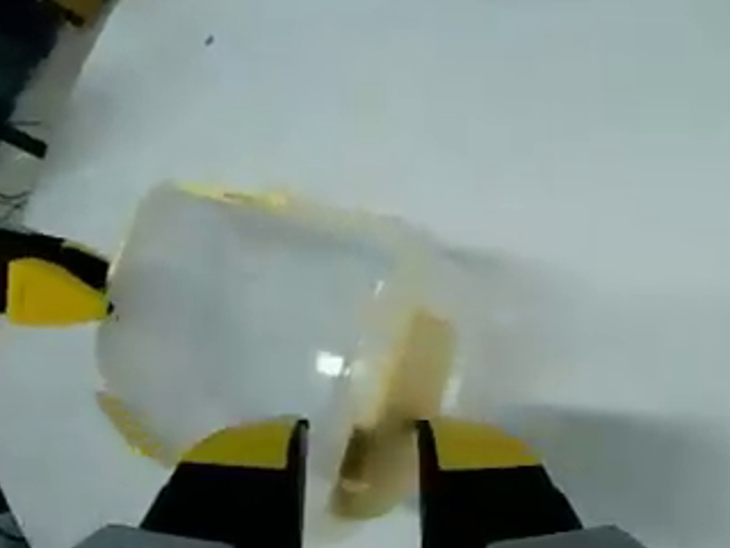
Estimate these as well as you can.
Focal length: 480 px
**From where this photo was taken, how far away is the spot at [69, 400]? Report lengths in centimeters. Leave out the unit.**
39.4

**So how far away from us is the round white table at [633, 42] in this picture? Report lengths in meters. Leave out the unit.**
0.178

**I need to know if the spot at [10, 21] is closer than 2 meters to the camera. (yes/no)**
No

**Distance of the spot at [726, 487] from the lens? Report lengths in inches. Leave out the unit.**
4.7

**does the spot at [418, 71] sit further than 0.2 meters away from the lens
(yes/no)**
Yes

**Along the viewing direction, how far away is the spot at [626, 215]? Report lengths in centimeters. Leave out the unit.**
16.8

